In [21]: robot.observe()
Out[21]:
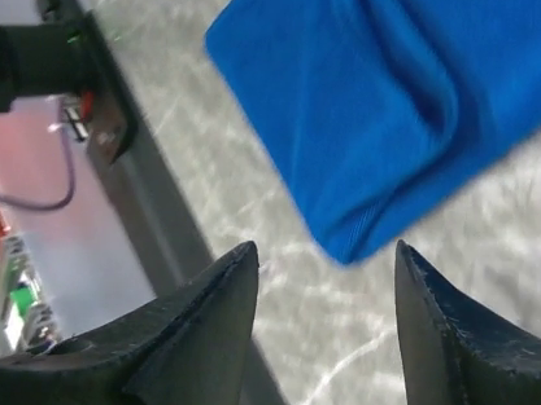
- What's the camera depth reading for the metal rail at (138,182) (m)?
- 0.449 m.
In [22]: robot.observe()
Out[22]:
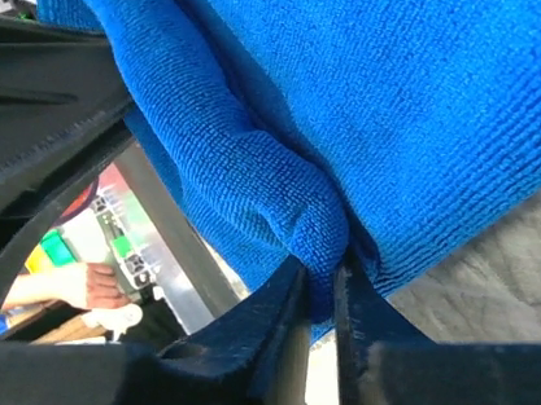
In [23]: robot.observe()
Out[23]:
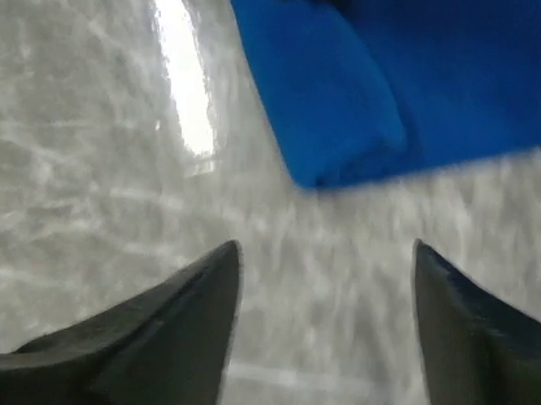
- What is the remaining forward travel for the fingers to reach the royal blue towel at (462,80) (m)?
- 0.130 m.
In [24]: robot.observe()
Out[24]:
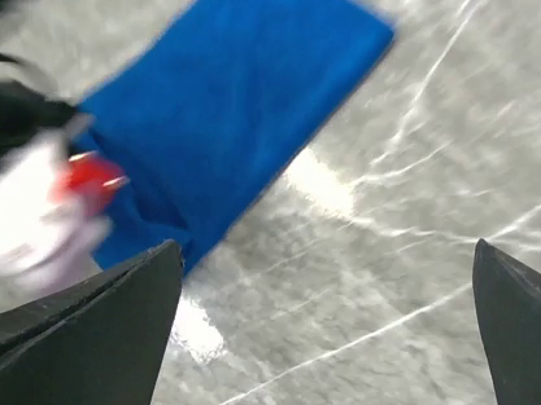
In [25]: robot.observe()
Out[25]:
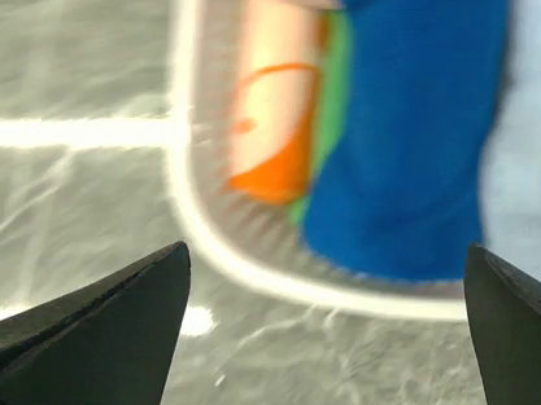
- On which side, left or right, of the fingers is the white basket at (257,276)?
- Left.
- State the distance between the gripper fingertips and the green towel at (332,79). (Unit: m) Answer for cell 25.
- 0.164 m.
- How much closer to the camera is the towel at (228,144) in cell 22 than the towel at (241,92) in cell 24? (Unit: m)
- 0.276 m.
